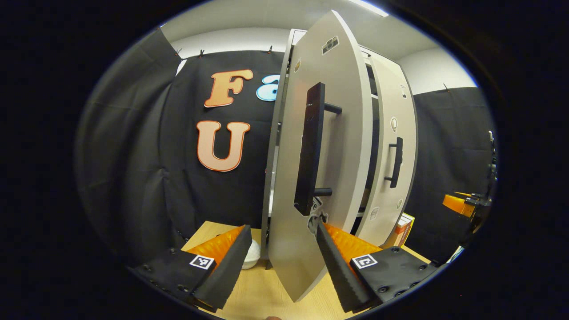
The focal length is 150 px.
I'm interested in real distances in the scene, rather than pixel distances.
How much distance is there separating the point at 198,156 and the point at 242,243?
76.4 cm

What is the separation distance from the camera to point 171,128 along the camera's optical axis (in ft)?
2.114

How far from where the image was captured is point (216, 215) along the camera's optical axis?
78.2 centimetres

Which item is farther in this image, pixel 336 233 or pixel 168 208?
pixel 168 208

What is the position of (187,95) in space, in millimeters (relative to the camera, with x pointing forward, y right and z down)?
(656, -623, -483)

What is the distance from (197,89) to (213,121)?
1.003ft

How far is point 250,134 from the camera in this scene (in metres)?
0.730

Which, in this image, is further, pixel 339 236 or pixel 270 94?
pixel 270 94

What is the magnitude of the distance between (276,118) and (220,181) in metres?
0.587

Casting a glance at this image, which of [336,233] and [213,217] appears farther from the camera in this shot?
[213,217]

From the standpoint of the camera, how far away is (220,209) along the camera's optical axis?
775 mm

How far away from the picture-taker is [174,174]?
0.689m

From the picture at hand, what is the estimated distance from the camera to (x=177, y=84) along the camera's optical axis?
59.7 centimetres

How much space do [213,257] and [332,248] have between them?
3.58 inches

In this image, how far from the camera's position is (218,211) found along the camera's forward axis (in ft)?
2.545

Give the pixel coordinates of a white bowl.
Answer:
[250, 255]

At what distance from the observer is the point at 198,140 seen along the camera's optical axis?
27.41 inches

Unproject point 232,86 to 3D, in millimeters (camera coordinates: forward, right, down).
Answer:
(690, -311, -510)
